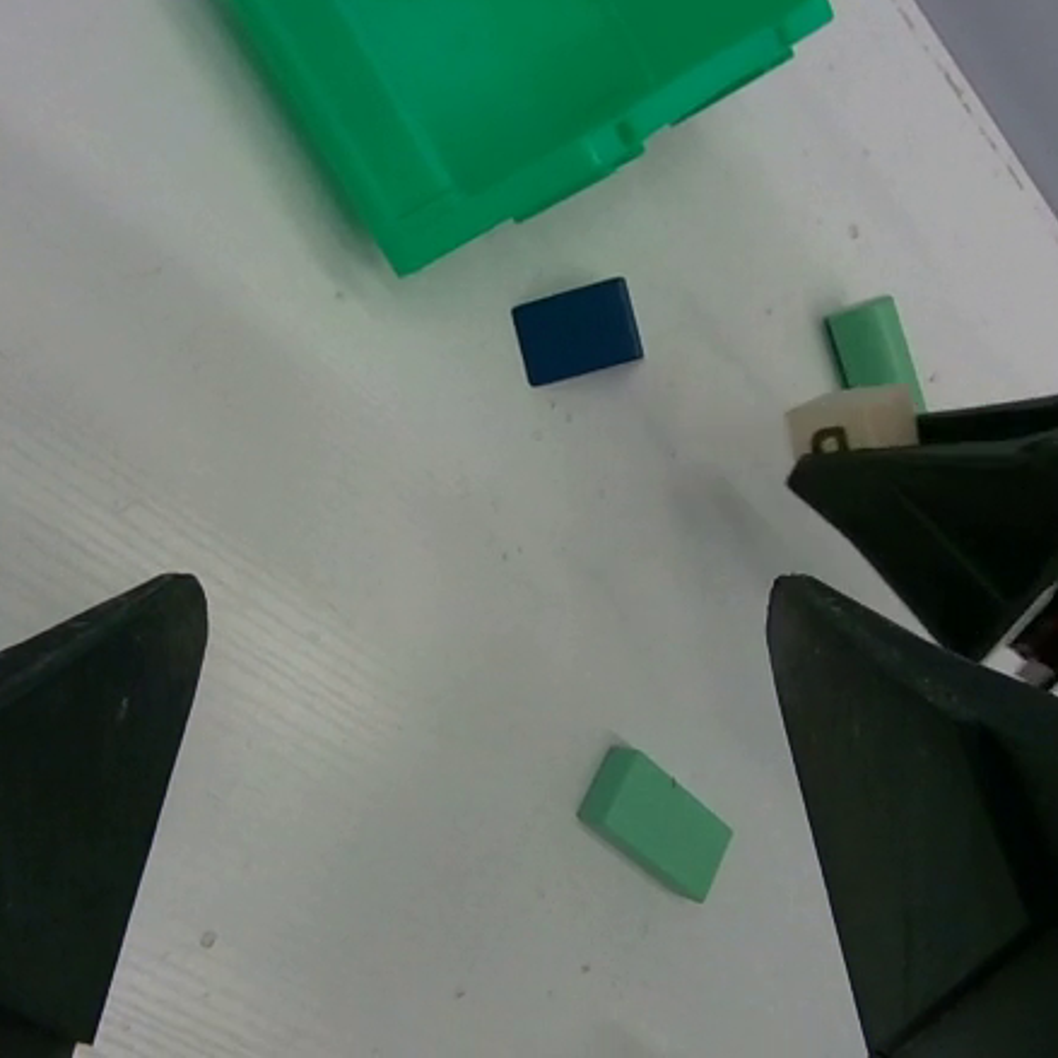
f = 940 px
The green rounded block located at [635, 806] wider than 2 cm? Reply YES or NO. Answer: YES
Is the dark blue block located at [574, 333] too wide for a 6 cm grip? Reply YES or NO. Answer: NO
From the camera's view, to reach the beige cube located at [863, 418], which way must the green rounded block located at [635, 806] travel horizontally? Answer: right
